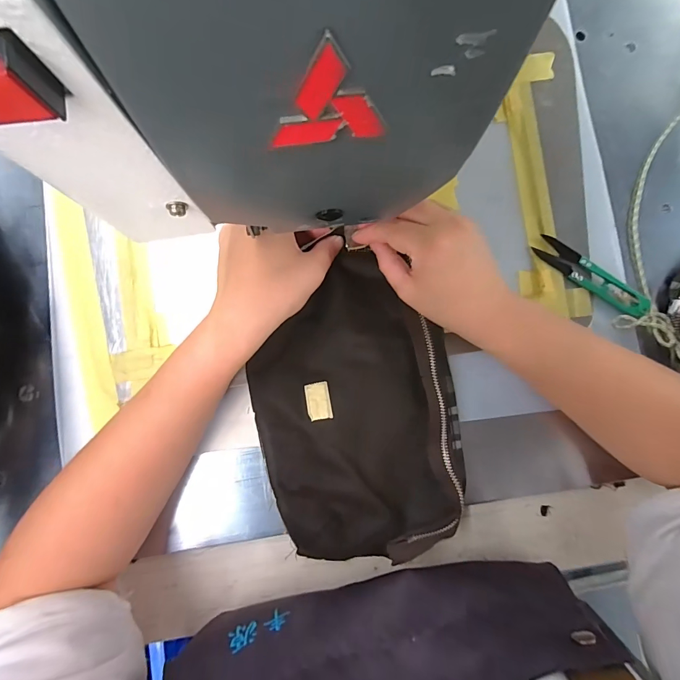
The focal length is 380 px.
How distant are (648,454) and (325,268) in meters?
0.27

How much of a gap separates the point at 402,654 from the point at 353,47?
293 mm

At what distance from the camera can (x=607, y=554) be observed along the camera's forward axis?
0.32 metres

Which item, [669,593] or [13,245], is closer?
[669,593]

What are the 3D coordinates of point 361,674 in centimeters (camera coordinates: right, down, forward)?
(1.2, 18.8, 21.1)

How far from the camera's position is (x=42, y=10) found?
0.07 m

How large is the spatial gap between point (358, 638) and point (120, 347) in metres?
0.27

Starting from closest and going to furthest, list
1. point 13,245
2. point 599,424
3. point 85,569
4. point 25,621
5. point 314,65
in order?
point 314,65 < point 25,621 < point 85,569 < point 599,424 < point 13,245

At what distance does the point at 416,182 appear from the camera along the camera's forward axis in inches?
6.34

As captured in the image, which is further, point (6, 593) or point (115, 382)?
point (115, 382)

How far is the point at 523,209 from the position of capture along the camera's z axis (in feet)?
1.07

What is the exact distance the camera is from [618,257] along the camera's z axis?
32.5 cm

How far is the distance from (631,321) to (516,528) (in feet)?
0.65

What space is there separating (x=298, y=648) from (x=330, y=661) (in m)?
0.02

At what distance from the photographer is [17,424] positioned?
1.112ft

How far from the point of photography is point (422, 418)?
0.956 ft

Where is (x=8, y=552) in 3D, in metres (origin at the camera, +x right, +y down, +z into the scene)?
(-0.203, 0.131, 0.230)

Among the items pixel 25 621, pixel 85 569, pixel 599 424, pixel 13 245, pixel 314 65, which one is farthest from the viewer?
pixel 13 245

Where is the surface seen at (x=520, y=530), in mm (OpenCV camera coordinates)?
(154, 162, 320)

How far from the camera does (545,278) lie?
0.32 metres

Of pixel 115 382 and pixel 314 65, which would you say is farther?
pixel 115 382

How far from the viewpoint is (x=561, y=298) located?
0.32 m

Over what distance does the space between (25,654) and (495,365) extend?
341 mm
